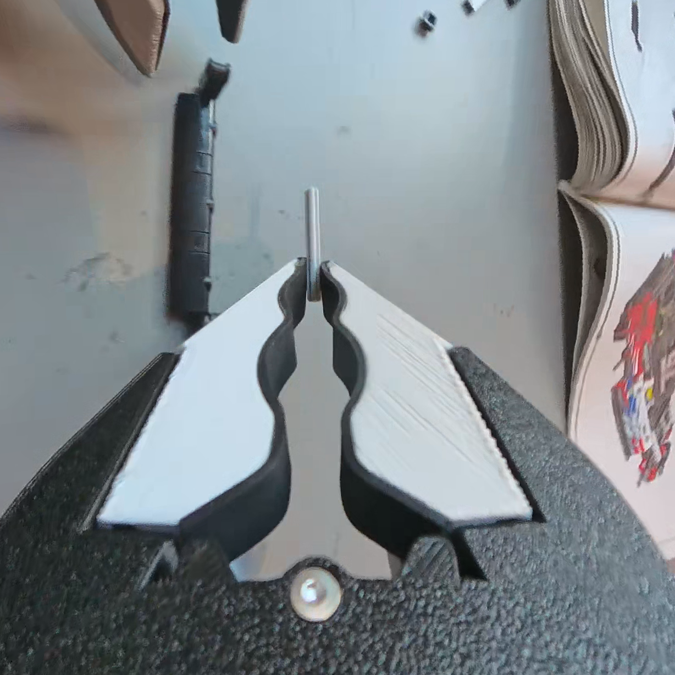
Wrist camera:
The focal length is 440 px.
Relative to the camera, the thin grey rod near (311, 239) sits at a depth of 15.5 centimeters.
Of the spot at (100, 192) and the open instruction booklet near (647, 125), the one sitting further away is the open instruction booklet near (647, 125).
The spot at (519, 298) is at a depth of 27.2 centimeters.
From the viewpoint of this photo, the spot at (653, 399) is 33.4 centimeters away.
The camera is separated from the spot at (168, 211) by 17.2 centimeters.
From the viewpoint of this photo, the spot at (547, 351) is 28.5 centimeters away.
